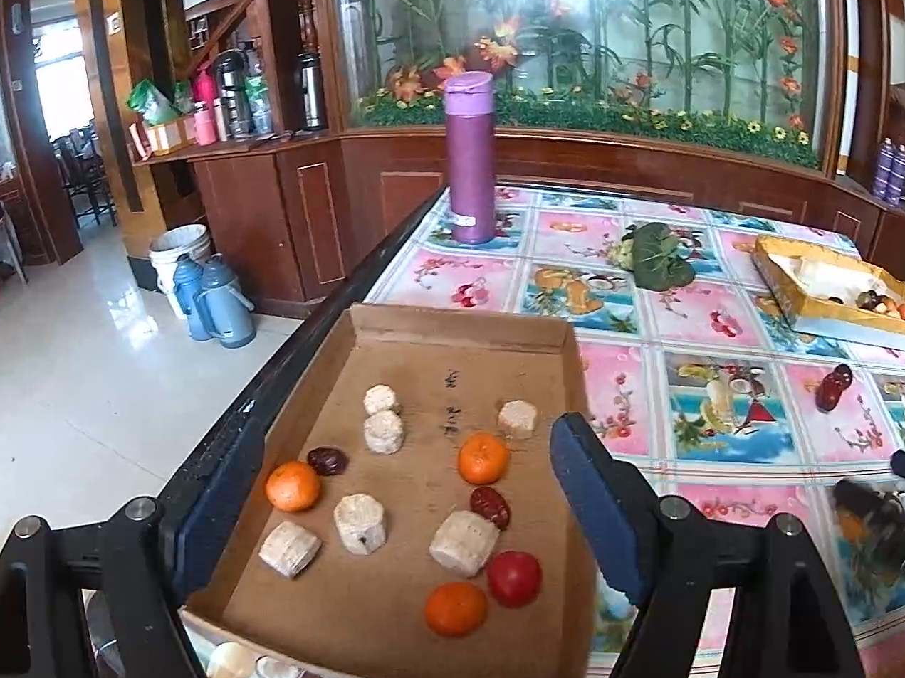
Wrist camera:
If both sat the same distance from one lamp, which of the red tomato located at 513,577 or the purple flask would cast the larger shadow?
the purple flask
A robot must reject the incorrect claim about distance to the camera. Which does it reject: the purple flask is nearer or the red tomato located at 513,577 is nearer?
the purple flask is nearer
